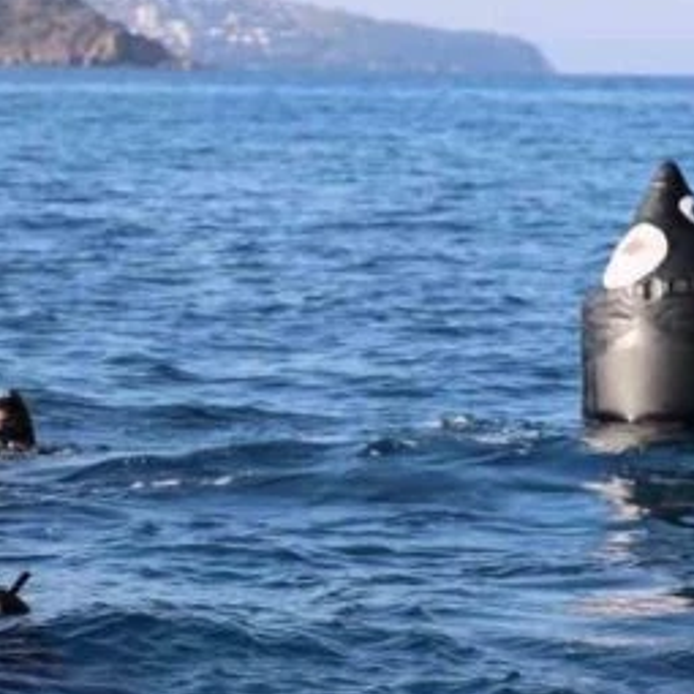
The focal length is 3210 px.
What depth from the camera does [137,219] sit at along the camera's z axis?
42.3 meters

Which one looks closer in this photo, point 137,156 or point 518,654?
point 518,654

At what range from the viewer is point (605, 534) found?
49.4ft

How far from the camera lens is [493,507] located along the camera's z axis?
16.0 meters

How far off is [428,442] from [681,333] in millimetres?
1580

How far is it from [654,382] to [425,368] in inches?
197

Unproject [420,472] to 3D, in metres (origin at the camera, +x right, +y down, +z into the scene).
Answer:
(0.39, 0.67, 17.15)

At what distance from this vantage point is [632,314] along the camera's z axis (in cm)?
1800

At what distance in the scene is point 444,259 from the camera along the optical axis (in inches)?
1385

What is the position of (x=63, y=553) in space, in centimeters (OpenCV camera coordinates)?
(-126, 92, 1421)

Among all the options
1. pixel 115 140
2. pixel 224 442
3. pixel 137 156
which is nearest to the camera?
pixel 224 442

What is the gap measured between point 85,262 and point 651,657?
2222 centimetres

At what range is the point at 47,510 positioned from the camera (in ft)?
51.3

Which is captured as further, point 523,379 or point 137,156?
point 137,156

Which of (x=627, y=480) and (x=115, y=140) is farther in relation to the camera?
(x=115, y=140)

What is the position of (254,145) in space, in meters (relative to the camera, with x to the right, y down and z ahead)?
(-2.22, -4.83, 76.93)

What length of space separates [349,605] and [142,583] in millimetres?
910

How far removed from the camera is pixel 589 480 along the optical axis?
54.9 ft

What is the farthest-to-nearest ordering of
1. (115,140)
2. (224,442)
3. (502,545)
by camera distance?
(115,140)
(224,442)
(502,545)

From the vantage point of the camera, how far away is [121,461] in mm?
17363

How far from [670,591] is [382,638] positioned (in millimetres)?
1653

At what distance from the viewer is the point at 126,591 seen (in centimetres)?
1316

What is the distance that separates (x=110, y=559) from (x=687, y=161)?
57.2 meters
